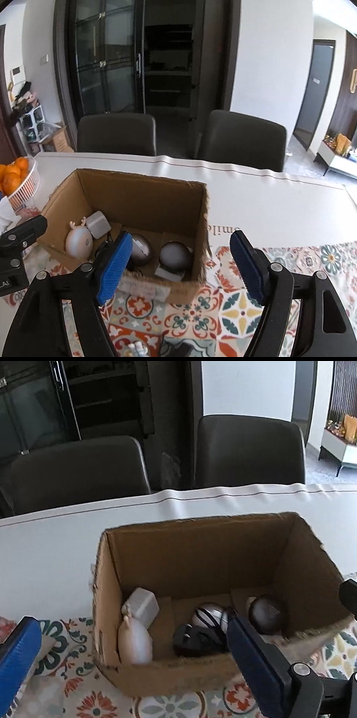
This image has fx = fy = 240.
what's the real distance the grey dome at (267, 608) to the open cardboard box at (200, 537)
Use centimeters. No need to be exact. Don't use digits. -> Thirteen centimetres.
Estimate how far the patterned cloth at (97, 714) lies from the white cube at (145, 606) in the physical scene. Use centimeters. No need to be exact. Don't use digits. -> Sixteen centimetres.
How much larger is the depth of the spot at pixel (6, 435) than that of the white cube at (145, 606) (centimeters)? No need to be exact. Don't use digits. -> Eighty-two centimetres.
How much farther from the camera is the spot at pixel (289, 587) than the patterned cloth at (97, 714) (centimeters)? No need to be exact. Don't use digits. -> Seven centimetres.
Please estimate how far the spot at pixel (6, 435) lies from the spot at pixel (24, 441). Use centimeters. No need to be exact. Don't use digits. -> Thirteen centimetres.
